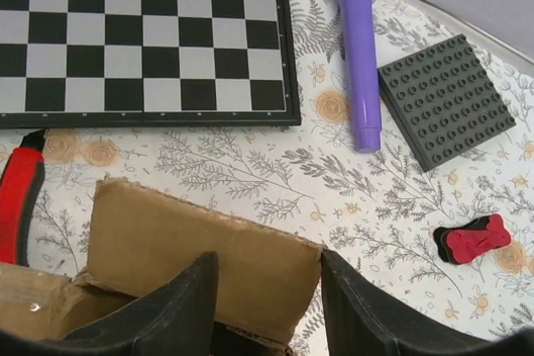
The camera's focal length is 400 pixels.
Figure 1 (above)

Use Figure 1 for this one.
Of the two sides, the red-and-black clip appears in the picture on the right.
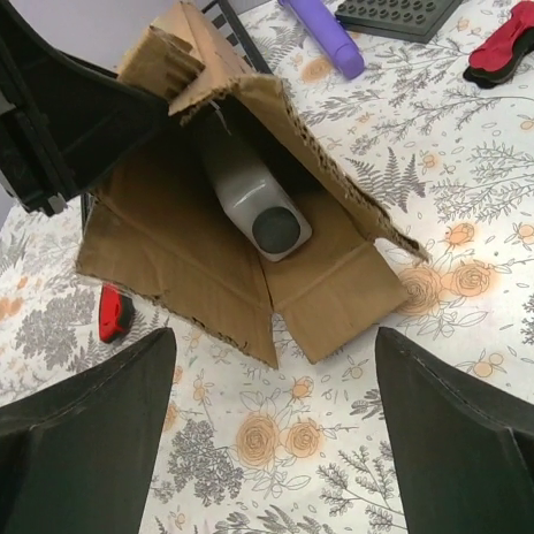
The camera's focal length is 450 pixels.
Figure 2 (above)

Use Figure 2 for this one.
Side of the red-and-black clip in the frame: right.
